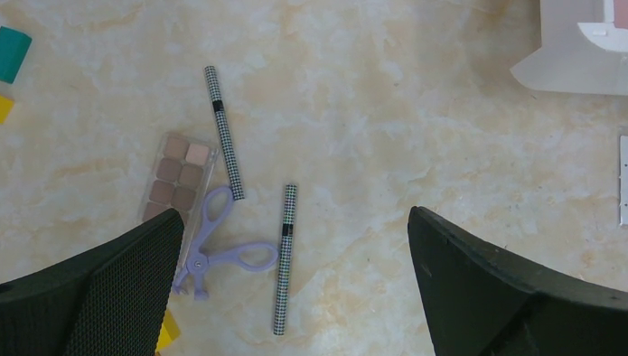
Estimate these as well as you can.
The camera sees point 426,234 at a depth of 0.13 metres.
The camera sees point 488,277 at a depth of 0.09 metres.
The camera sees point 504,146 at a depth of 0.37 metres.
The camera sees point 86,182 at a depth of 0.35 metres.
The camera sees point 623,77 at a depth of 0.26 metres.
